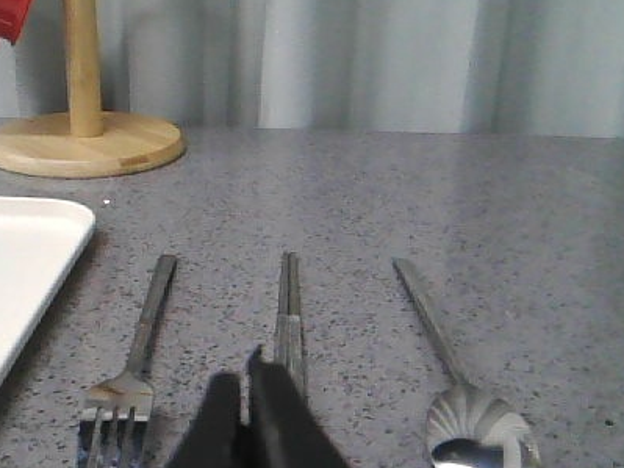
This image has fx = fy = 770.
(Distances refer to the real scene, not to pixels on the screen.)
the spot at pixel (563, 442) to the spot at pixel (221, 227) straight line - 22.8 cm
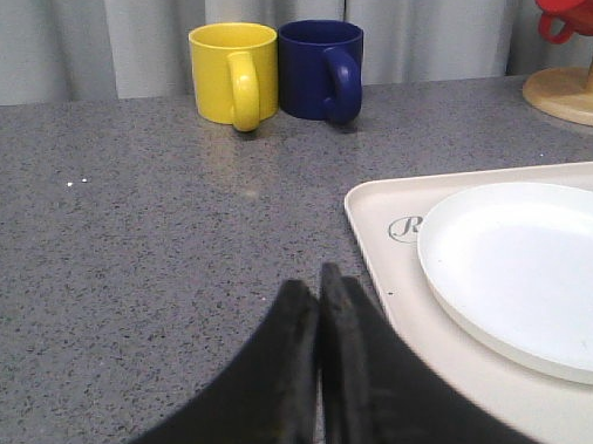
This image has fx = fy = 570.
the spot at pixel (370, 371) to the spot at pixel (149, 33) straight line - 59.8 cm
